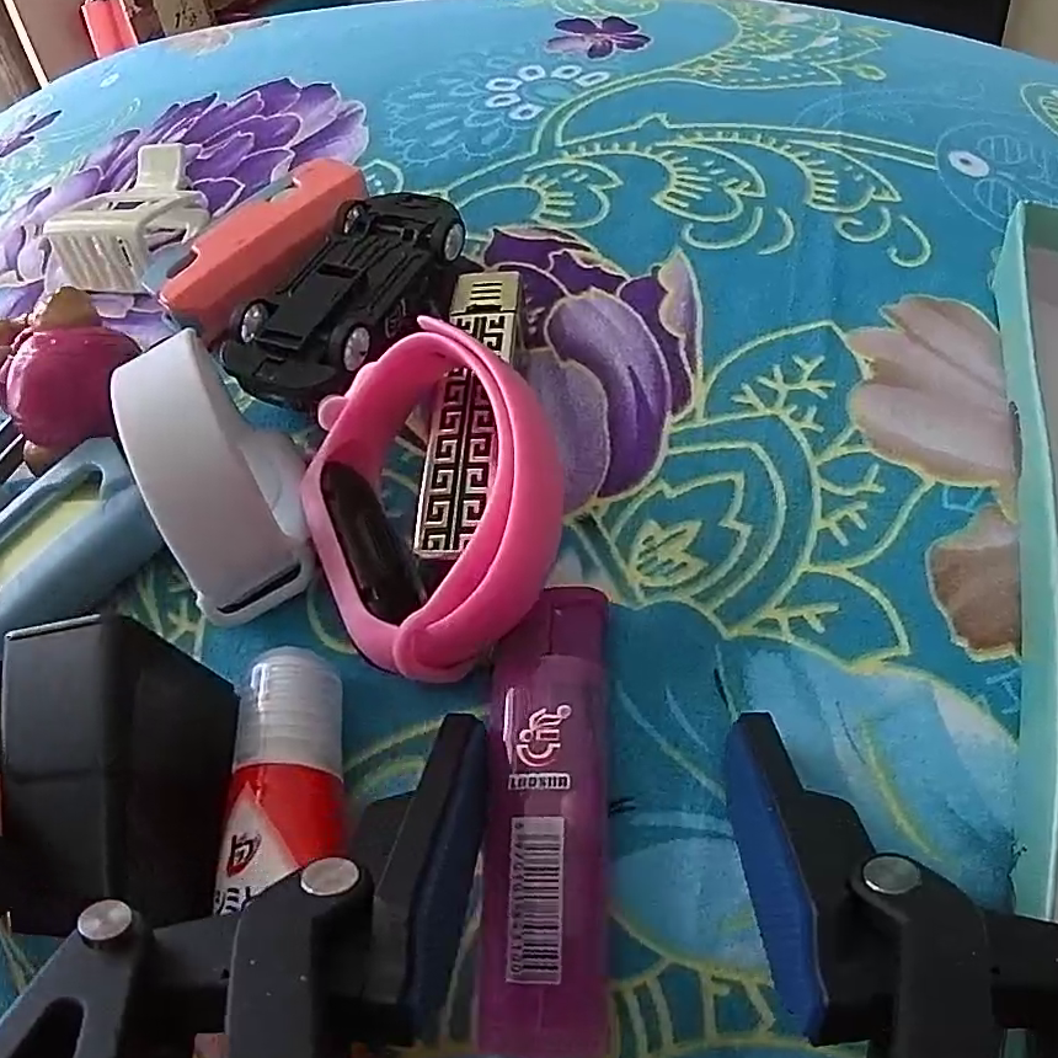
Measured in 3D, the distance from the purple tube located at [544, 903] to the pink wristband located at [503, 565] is 2.1 in.
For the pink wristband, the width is 1.9 in.
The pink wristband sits 4.7 in from the camera.
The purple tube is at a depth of 4.0 in.
